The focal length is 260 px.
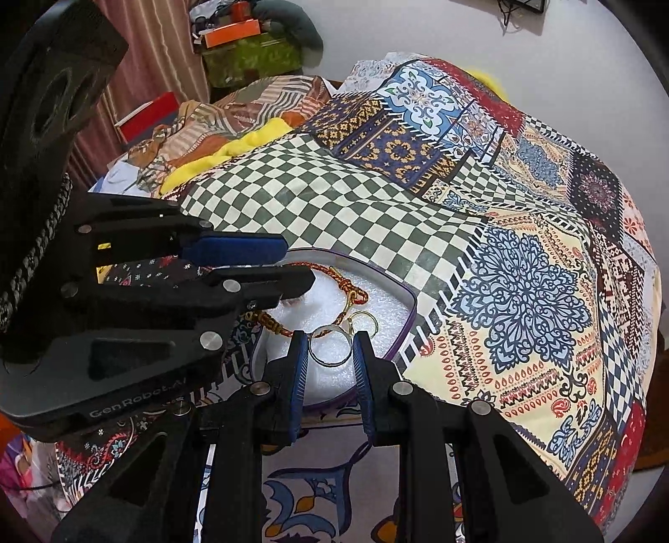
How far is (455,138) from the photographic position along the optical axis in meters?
0.305

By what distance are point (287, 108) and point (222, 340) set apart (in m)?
0.829

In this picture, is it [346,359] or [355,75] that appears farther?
[355,75]

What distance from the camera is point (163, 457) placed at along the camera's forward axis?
0.043 metres

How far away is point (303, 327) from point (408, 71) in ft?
1.433

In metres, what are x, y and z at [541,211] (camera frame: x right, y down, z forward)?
(0.241, -0.072, 0.208)

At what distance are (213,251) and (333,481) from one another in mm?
129

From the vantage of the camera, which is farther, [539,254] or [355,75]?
[355,75]

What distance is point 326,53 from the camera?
1.074 m

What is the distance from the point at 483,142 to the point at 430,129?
3.99 inches

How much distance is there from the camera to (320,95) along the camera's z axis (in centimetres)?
68.7

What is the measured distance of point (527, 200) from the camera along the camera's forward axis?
0.836 feet

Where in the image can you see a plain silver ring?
[329,349]

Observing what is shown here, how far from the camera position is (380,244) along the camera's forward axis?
0.192 metres

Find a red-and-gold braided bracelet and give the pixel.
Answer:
[347,286]

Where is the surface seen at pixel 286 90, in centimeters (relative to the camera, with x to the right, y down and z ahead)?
(-13.8, -64.4, 72.0)

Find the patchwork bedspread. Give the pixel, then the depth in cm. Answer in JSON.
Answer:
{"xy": [523, 293], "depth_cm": 15.7}

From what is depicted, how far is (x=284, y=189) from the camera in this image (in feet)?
0.725

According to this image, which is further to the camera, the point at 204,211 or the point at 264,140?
the point at 264,140

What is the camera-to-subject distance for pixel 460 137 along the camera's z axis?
0.305 m
